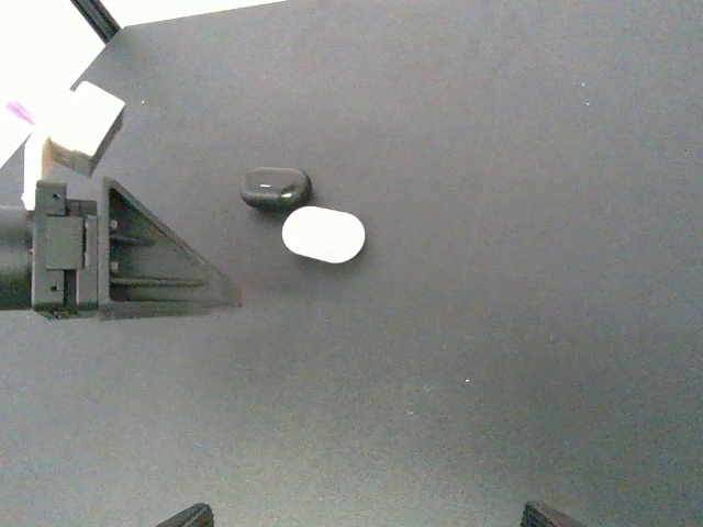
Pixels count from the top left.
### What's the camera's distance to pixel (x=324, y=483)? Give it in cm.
27.4

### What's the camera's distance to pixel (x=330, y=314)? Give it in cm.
33.6

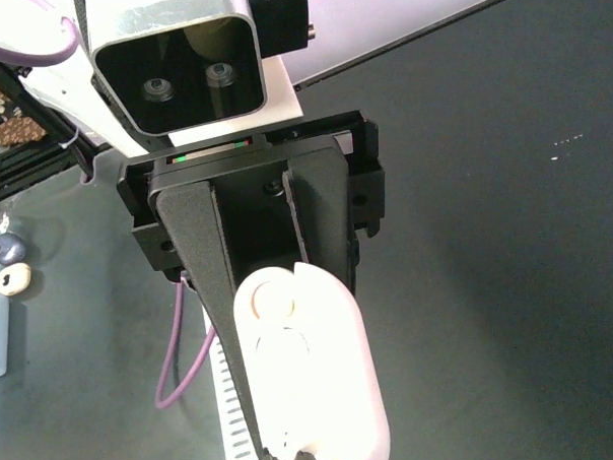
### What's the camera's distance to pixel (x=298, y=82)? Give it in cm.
69.1

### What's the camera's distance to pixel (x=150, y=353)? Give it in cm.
51.7

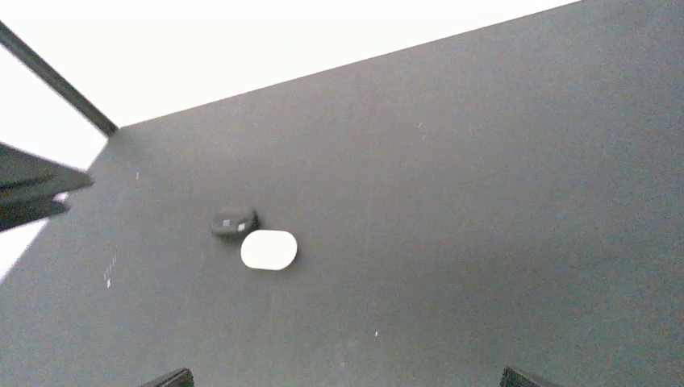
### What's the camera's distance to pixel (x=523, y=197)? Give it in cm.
33.2

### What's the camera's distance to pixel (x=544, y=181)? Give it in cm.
33.4

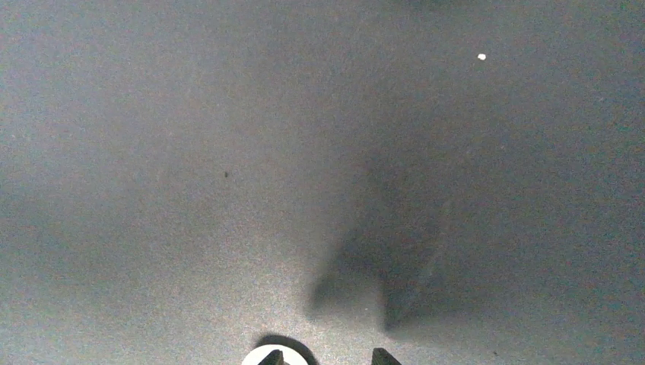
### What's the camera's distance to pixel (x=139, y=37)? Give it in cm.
14.1

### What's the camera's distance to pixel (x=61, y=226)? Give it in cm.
15.3

